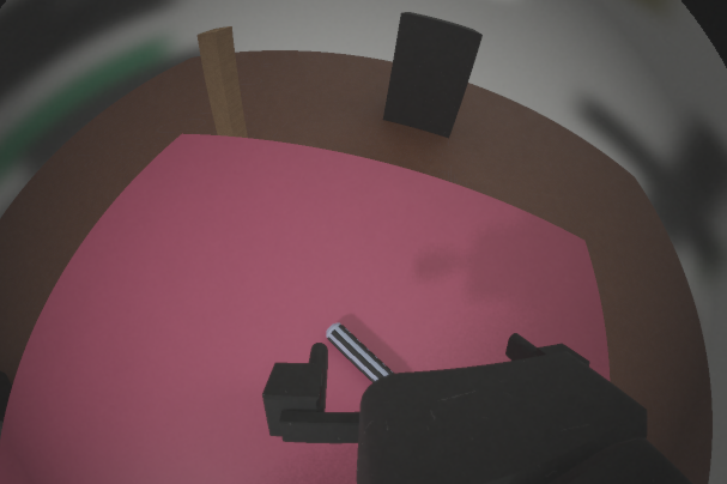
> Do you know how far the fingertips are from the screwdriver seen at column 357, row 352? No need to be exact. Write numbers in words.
ninety-three millimetres
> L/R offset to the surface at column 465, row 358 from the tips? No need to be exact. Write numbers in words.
seventy-four millimetres right
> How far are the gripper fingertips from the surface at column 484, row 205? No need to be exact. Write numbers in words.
two hundred ninety-five millimetres
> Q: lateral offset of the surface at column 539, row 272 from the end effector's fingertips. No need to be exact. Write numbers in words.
two hundred eleven millimetres right
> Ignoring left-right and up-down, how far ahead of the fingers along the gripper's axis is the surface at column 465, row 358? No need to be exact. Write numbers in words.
ninety-one millimetres
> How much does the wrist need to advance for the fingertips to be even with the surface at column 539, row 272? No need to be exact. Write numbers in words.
one hundred sixty-two millimetres
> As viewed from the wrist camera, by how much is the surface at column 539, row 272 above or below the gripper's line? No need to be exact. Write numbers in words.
five millimetres up
